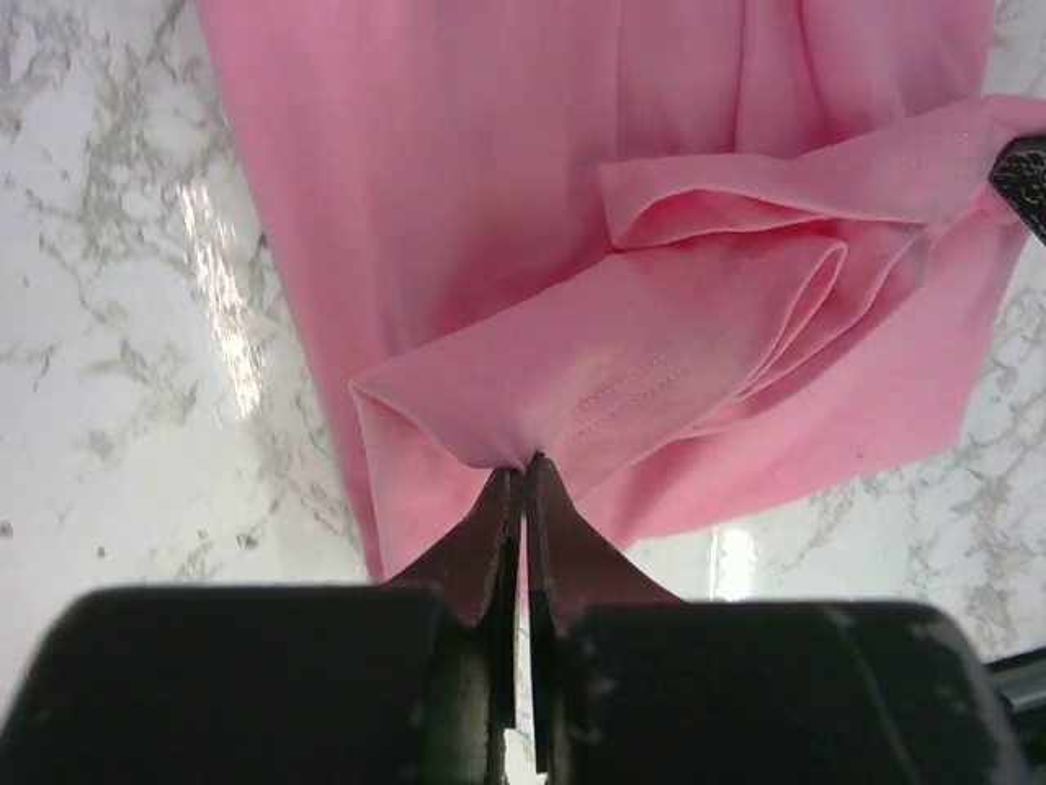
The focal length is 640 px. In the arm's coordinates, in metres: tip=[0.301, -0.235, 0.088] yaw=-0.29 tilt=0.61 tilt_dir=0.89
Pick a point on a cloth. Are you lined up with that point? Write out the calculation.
Cloth: at (688, 249)
Where the gripper would land, going straight down: (471, 383)
Gap right in the picture ≈ 0.056 m
Gap up in the picture ≈ 0.047 m
Picture right, in the arm's axes = (cos(yaw), sin(yaw)) = (cos(-0.29), sin(-0.29)) = (0.958, -0.286)
Picture up, in the arm's axes = (-sin(yaw), cos(yaw)) = (0.286, 0.958)
Move = gap right × picture right + gap up × picture up = 0.056 × (0.958, -0.286) + 0.047 × (0.286, 0.958) = (0.067, 0.029) m
New position = tip + move = (0.301, -0.235) + (0.067, 0.029) = (0.368, -0.206) m
Length of the move = √(0.067² + 0.029²) = 0.073 m
Lined up (within 0.02 m)? 0.073 ≥ 0.02, so no
